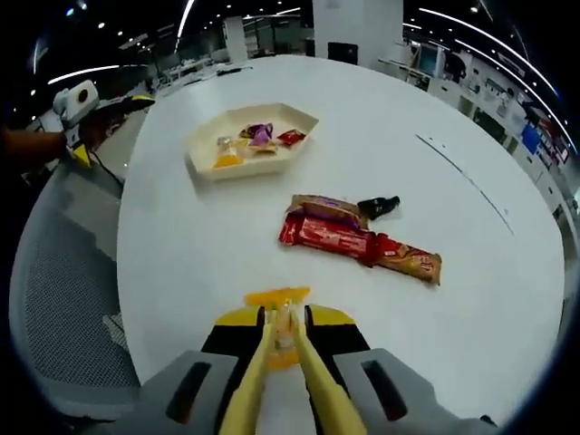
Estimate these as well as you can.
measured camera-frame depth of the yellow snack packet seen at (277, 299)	0.149 m
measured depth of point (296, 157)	0.267 m
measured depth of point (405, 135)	0.301 m
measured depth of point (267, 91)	0.474 m
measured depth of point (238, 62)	1.091 m
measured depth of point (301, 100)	0.410 m
